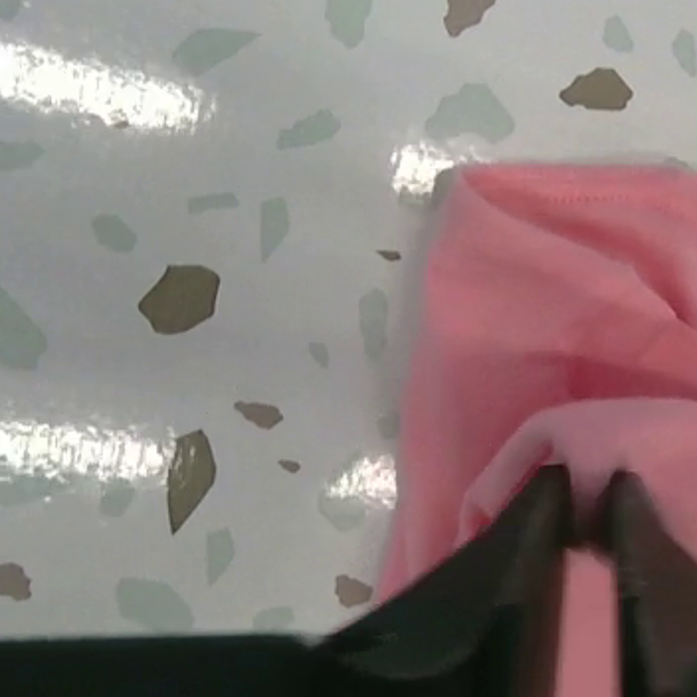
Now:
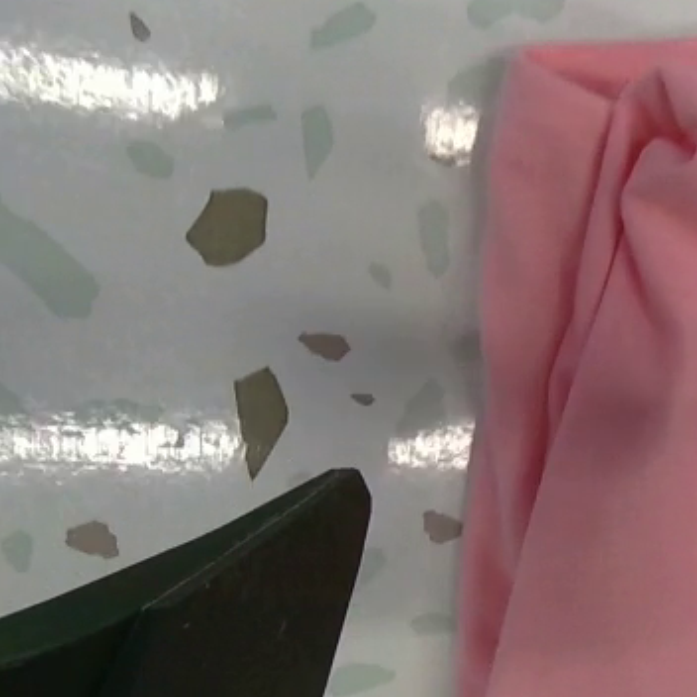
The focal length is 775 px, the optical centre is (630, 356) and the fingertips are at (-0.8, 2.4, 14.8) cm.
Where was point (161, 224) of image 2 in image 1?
[116, 292]
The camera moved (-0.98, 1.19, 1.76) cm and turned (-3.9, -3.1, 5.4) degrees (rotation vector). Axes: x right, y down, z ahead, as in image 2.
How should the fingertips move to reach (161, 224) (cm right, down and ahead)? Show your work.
Match in image 1: (116, 292)
Lens distortion: small
Without the rotation = (116, 292) rotated by (3.9, 3.1, -5.4) degrees = (166, 287)
Parallax in y = 287 - 224 = 63 px
Pixels from centre = 287 - 356 = -69 px
Depth = (focal length × move down - pixels from centre × move ahead) / parallax = (775 × 1.19 - (-69) × 1.76) / 63 = (922.25 - (-121.44)) / 63 = 1043.69 / 63 = 16.6 cm
Right of the camera = (x - centre x) × depth / focal length = (161 - 630) × 16.6 / 775 = -10.0 cm
Down from the camera = (y - centre y) × depth / focal length = (224 - 356) × 16.6 / 775 = -2.8 cm
Offset = (right, down, depth) - fingertips = (-10.0, -2.8, 16.6) - (-0.8, 2.4, 14.8) = (-9.2, -5.2, 1.8) cm
Between the fingers? no
